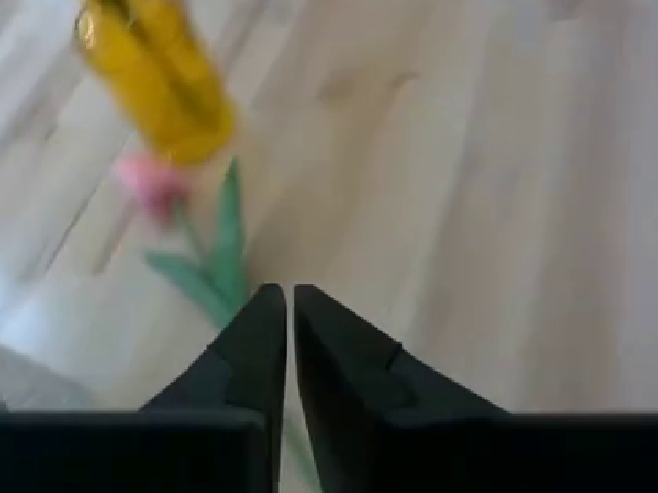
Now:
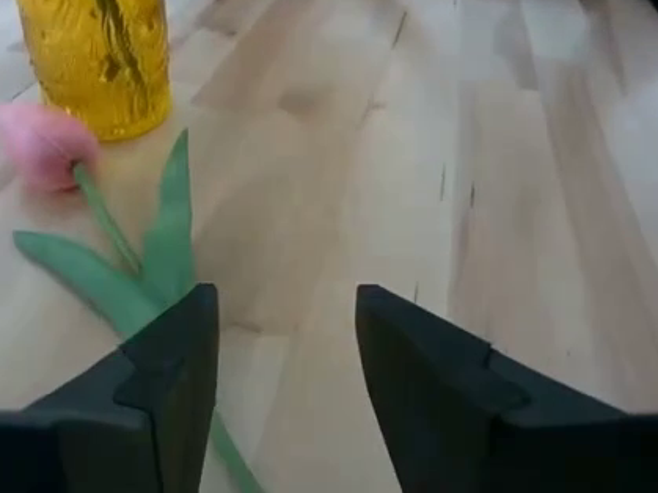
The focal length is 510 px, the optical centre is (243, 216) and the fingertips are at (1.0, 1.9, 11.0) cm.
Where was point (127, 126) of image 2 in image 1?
[204, 145]
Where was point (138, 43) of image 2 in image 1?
[196, 84]
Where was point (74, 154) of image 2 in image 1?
[167, 191]
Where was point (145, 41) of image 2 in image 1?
[200, 82]
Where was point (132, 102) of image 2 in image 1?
[202, 130]
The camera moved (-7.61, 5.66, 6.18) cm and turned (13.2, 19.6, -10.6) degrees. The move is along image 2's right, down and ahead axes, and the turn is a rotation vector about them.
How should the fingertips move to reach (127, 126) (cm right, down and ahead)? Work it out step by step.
In image 1: (204, 145)
Lens distortion: small
Corrected for the turn = (204, 145) rotated by (-13.2, -19.6, 10.6) degrees = (22, 239)
Shift in y = 239 - 126 = 113 px
Pixels from centre = 239 - 216 = 23 px
Depth = (focal length · move down - pixels from centre · move ahead) / shift = (510 · 5.66 - 23 · 6.18) / 113 = (2886.6 - 142.14) / 113 = 2744.46 / 113 = 24.3 cm
Right of the camera = (x - centre x) · depth / focal length = (127 - 243) · 24.3 / 510 = -5.5 cm
Down from the camera = (y - centre y) · depth / focal length = (126 - 216) · 24.3 / 510 = -4.3 cm
From the fingertips = (right, down, depth) - fingertips = (-5.5, -4.3, 24.3) - (1.0, 1.9, 11.0) = (-6.5, -6.2, 13.3) cm
Between the fingers? no
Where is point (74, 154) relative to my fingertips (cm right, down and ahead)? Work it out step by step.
In image 1: (167, 191)
Lens distortion: small
Corrected for the turn = (167, 191) rotated by (-13.2, -19.6, 10.6) degrees = (-36, 281)
Shift in y = 281 - 154 = 127 px
Pixels from centre = 281 - 216 = 65 px
Depth = (focal length · move down - pixels from centre · move ahead) / shift = (510 · 5.66 - 65 · 6.18) / 127 = (2886.6 - 401.7) / 127 = 2484.9 / 127 = 19.6 cm
Right of the camera = (x - centre x) · depth / focal length = (74 - 243) · 19.6 / 510 = -6.5 cm
Down from the camera = (y - centre y) · depth / focal length = (154 - 216) · 19.6 / 510 = -2.4 cm
From the fingertips = (right, down, depth) - fingertips = (-6.5, -2.4, 19.6) - (1.0, 1.9, 11.0) = (-7.5, -4.3, 8.6) cm
Between the fingers? no
